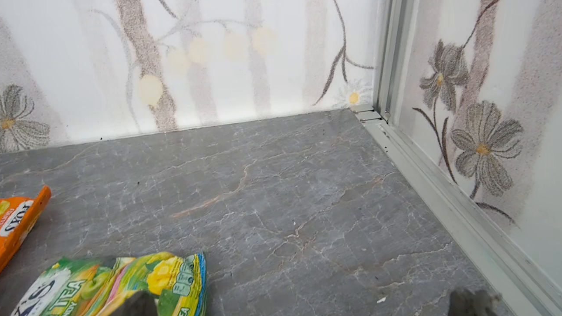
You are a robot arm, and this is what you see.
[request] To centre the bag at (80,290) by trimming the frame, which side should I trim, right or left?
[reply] right
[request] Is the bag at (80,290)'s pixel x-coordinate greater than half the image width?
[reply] no
